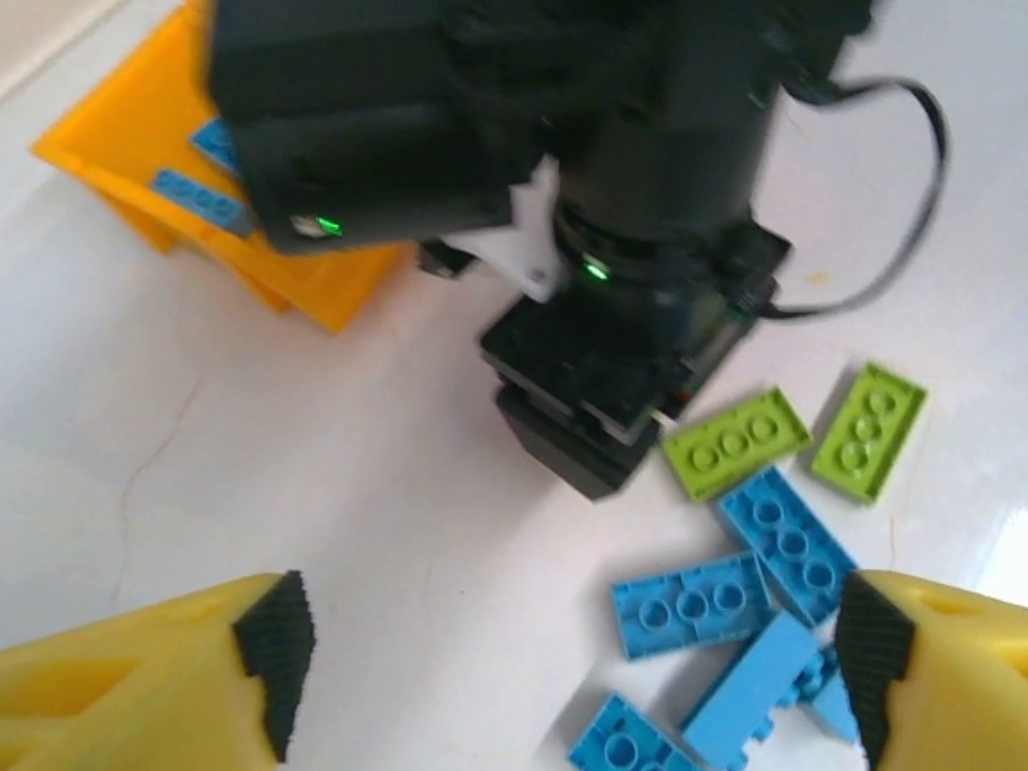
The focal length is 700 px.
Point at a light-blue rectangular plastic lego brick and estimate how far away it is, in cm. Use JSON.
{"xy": [764, 513], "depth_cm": 31.1}
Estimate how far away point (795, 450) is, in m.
0.324
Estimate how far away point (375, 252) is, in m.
0.366
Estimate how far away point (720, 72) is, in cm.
12.1
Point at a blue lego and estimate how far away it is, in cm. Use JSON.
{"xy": [757, 682], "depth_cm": 26.8}
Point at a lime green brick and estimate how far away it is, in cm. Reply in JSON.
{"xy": [718, 454], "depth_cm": 32.7}
